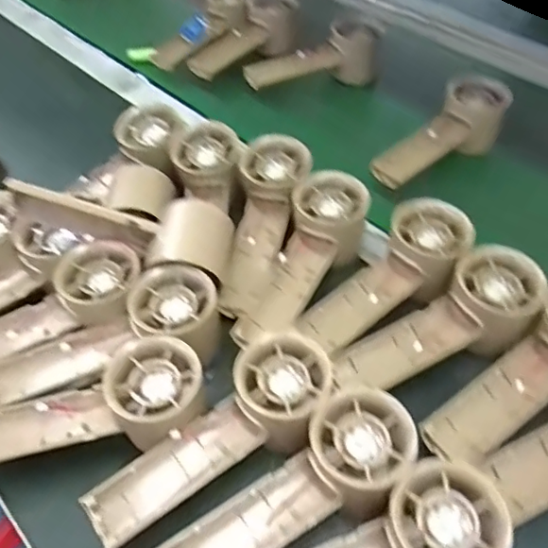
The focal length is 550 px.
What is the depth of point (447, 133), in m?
0.49
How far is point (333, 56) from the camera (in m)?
0.59
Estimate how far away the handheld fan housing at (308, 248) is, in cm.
40.4
